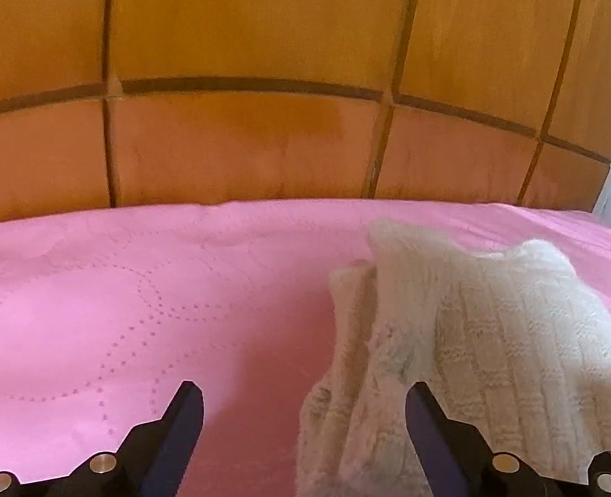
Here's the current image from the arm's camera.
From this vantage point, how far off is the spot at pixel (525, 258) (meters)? 0.262 meters
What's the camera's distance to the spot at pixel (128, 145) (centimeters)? 44.2 centimeters
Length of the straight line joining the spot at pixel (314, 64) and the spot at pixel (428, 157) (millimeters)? 250 millimeters
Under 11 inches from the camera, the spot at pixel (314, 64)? no
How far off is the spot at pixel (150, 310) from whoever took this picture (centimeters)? 27.9 centimeters
